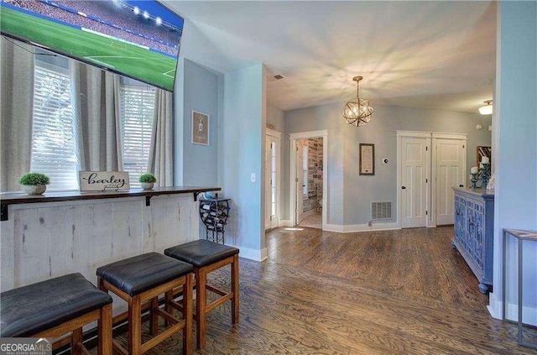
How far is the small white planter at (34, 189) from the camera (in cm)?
118.5
